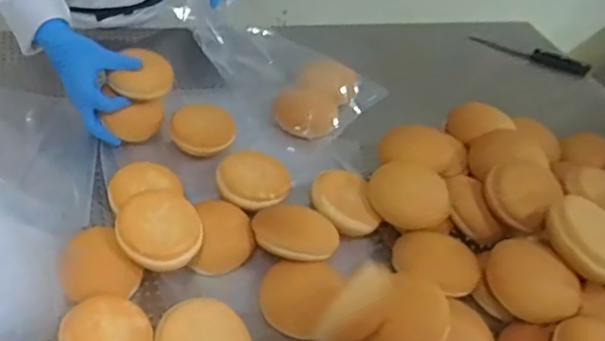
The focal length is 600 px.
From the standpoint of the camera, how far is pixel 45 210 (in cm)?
74.5

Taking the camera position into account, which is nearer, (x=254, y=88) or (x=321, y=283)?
(x=321, y=283)

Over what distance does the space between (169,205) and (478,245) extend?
428 mm

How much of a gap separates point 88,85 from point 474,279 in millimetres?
562

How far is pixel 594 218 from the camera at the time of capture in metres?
0.805

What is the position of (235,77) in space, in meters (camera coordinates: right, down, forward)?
(-0.118, -0.159, 1.026)

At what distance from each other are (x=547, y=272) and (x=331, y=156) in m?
0.321

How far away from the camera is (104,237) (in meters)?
0.674

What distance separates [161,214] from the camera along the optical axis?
2.315 ft

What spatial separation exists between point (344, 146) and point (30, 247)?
0.492 metres

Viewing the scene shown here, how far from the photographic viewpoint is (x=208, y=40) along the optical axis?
1015mm

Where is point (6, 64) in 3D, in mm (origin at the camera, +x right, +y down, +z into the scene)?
(-510, -186, 955)

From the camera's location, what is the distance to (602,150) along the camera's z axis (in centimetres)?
109.3

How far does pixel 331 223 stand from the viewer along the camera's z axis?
30.57 inches

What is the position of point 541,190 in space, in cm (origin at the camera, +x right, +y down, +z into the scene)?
(28.5, 2.5, 83.1)

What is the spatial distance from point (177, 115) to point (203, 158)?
0.076 meters

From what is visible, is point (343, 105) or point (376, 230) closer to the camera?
point (376, 230)

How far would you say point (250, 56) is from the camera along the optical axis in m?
1.051

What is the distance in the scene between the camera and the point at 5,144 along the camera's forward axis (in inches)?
31.80

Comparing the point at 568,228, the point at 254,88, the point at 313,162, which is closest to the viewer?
the point at 568,228

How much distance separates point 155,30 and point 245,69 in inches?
8.36

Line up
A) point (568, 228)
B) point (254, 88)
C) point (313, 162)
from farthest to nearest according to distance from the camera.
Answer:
point (254, 88) → point (313, 162) → point (568, 228)

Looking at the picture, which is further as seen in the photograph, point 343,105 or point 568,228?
point 343,105
